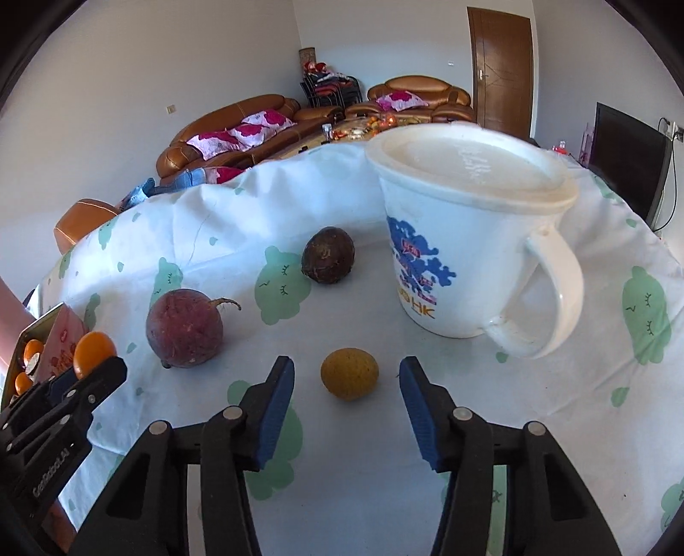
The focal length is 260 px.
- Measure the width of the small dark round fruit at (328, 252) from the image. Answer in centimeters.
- Just about 3.5 centimeters.
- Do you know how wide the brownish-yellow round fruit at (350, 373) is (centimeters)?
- Probably around 2.6 centimeters.
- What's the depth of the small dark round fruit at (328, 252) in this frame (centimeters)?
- That's 17.1 centimeters.
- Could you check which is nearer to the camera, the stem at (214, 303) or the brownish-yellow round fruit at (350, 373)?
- The brownish-yellow round fruit is closest.
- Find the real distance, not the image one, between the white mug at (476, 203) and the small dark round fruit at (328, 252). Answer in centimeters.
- Somewhere around 11.2 centimeters.
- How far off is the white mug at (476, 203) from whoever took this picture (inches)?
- 2.9 inches from the camera.
